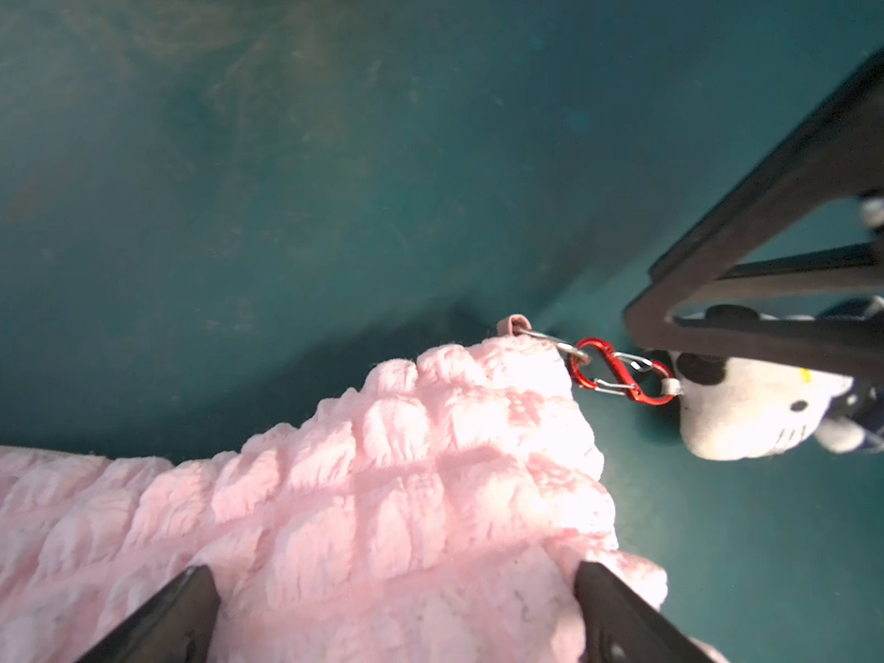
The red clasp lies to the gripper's right.
